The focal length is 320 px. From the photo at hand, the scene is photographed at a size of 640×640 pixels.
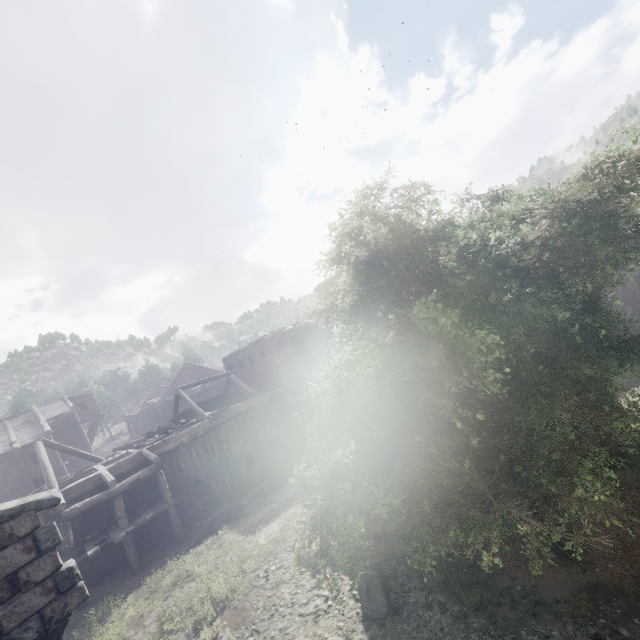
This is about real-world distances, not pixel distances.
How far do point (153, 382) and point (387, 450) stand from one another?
67.0 meters

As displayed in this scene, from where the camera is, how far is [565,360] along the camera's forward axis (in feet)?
23.3

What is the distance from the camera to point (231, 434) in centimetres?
2422

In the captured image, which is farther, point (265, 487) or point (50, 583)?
point (265, 487)

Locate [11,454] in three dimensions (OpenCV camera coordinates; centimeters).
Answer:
(-2517, 1097, 2611)

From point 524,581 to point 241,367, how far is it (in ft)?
93.9

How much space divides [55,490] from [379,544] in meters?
10.7

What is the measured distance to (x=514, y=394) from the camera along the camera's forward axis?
22.1 ft

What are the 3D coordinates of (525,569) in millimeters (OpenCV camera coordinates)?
(5785, 7023, 9008)

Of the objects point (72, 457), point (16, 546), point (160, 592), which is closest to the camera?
point (16, 546)

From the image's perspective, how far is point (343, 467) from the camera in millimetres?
6500

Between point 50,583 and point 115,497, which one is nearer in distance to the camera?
point 50,583

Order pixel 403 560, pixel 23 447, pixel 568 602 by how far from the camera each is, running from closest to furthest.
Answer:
pixel 568 602 → pixel 403 560 → pixel 23 447

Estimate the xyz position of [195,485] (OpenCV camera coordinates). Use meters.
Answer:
(-10.63, 14.13, 27.31)

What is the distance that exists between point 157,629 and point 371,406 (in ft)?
39.2

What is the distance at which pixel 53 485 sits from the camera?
18.0m

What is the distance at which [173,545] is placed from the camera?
60.5 feet

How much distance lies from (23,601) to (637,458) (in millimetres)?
17822

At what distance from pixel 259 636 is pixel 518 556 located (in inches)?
322

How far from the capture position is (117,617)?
43.1ft

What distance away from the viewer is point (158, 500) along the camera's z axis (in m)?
19.7

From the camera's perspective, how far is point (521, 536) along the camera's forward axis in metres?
10.1

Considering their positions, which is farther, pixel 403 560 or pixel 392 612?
pixel 403 560
